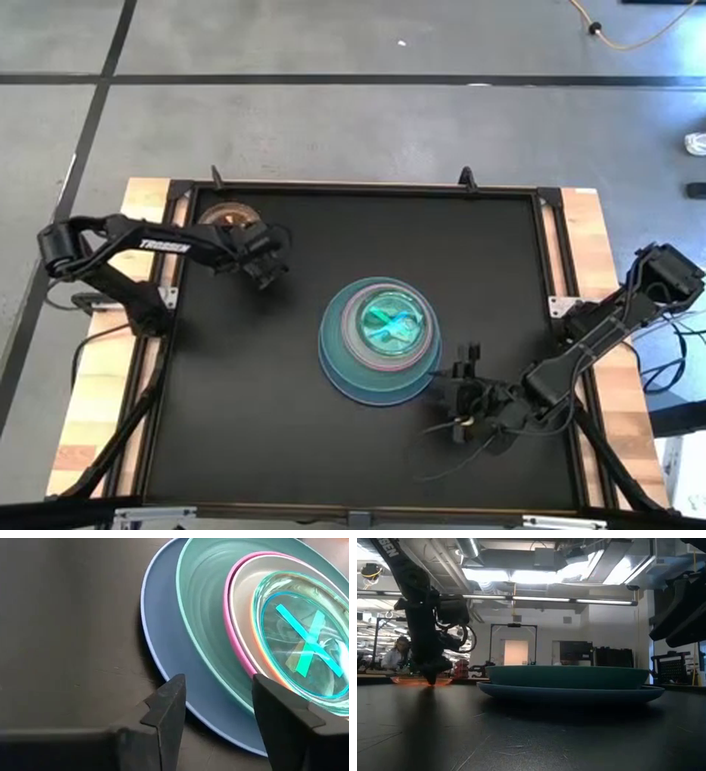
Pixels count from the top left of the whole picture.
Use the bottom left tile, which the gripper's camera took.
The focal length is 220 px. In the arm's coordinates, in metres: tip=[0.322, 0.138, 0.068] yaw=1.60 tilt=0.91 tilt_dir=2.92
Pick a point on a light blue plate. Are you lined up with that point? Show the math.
Light blue plate: pixel (165, 630)
Where the gripper would land if lowered straight down: (183, 717)
Gap right in the picture ≈ -0.022 m
Gap up in the picture ≈ 0.068 m
Picture right, in the arm's axes = (cos(yaw), sin(yaw)) = (cos(1.60), sin(1.60)) = (-0.029, 1.000)
Picture up, in the arm's axes = (-sin(yaw), cos(yaw)) = (-1.000, -0.029)
Move = gap right * picture right + gap up * picture up = -0.022 * (-0.029, 1.000) + 0.068 * (-1.000, -0.029) = (-0.067, -0.024) m
Target = tip + move = (0.322, 0.138) + (-0.067, -0.024) = (0.255, 0.114) m
Length of the move = sqrt((-0.067)^2 + (-0.024)^2) = 0.071 m
Lined up (within 0.02 m)? 0.071 >= 0.02, so no
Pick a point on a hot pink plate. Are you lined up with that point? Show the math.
Hot pink plate: pixel (232, 630)
Where the gripper would land if lowered straight down: (183, 717)
Gap right in the picture ≈ 0.027 m
Gap up in the picture ≈ 0.059 m
Picture right, in the arm's axes = (cos(yaw), sin(yaw)) = (cos(1.60), sin(1.60)) = (-0.029, 1.000)
Picture up, in the arm's axes = (-sin(yaw), cos(yaw)) = (-1.000, -0.029)
Move = gap right * picture right + gap up * picture up = 0.027 * (-0.029, 1.000) + 0.059 * (-1.000, -0.029) = (-0.060, 0.025) m
Target = tip + move = (0.322, 0.138) + (-0.060, 0.025) = (0.262, 0.163) m
Length of the move = sqrt((-0.060)^2 + 0.025^2) = 0.065 m
Lined up (within 0.02 m)? 0.065 >= 0.02, so no
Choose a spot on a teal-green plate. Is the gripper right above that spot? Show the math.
Teal-green plate: pixel (206, 639)
Where the gripper would land if lowered straight down: (183, 717)
Gap right in the picture ≈ 0.013 m
Gap up in the picture ≈ 0.060 m
Picture right, in the arm's axes = (cos(yaw), sin(yaw)) = (cos(1.60), sin(1.60)) = (-0.029, 1.000)
Picture up, in the arm's axes = (-sin(yaw), cos(yaw)) = (-1.000, -0.029)
Move = gap right * picture right + gap up * picture up = 0.013 * (-0.029, 1.000) + 0.060 * (-1.000, -0.029) = (-0.060, 0.011) m
Target = tip + move = (0.322, 0.138) + (-0.060, 0.011) = (0.262, 0.149) m
Length of the move = sqrt((-0.060)^2 + 0.011^2) = 0.061 m
Lined up (within 0.02 m)? 0.061 >= 0.02, so no
